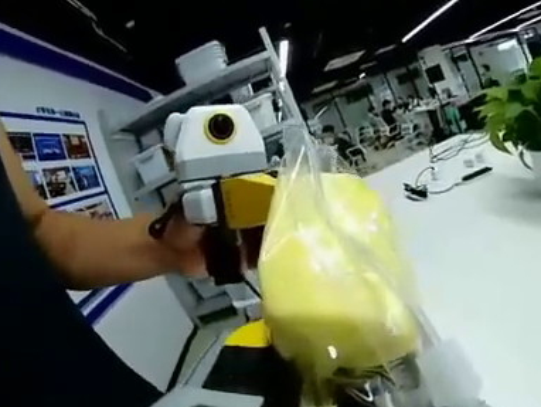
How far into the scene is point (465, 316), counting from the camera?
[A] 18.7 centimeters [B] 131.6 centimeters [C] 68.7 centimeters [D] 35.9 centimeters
[D] 35.9 centimeters
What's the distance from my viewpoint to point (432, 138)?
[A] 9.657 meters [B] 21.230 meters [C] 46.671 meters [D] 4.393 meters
[D] 4.393 meters
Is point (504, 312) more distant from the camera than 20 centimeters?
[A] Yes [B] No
[A] Yes
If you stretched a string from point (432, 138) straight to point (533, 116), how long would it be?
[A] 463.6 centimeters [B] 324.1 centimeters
[A] 463.6 centimeters
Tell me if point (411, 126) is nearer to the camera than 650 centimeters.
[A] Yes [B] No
[A] Yes
